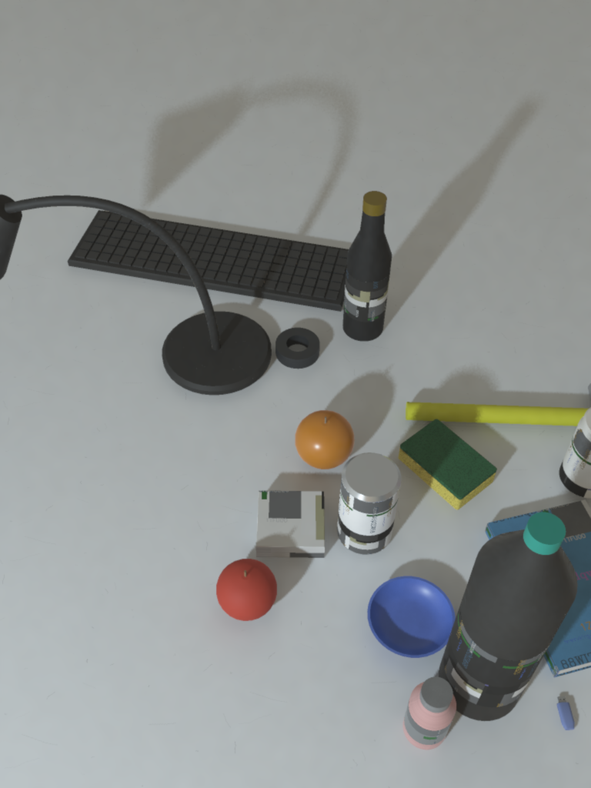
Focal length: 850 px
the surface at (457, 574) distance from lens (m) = 0.997
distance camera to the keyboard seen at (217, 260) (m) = 1.323
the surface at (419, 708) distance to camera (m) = 0.819
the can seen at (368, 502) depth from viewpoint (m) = 0.923
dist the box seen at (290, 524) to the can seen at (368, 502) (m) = 0.127
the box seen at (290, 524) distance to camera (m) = 1.009
